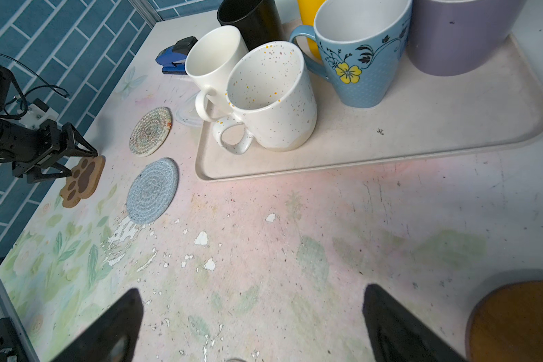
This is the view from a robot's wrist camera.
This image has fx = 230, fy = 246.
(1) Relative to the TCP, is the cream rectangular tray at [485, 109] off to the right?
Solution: Yes
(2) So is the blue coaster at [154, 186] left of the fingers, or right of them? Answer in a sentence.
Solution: To bring the tool in line with the blue coaster at [154, 186], nudge it left.
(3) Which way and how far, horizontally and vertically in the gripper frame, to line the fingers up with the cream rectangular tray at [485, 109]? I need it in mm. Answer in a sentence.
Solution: Aligning the claw with the cream rectangular tray at [485, 109] in the gripper's own frame takes 233 mm to the right and 31 mm up.
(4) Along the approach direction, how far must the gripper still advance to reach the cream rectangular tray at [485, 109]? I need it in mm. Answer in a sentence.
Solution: Ignoring sideways offset, the cream rectangular tray at [485, 109] is ahead of the fingertips along the gripper's pointing direction by 162 mm.
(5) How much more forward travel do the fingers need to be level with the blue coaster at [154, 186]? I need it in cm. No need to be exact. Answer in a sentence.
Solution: The approach-axis offset between the TCP and the blue coaster at [154, 186] is 27 cm.
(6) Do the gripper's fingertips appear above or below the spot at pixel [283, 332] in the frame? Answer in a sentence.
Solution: In the frame, the gripper's fingertips are above the spot at pixel [283, 332].
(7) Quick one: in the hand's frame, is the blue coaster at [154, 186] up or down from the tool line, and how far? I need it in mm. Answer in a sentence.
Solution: The gripper's vertical error to the blue coaster at [154, 186], expressed in its own frame, is 117 mm down.
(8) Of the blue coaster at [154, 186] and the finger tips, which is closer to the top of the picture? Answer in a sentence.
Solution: The blue coaster at [154, 186] is nearer the top of the picture than the finger tips.
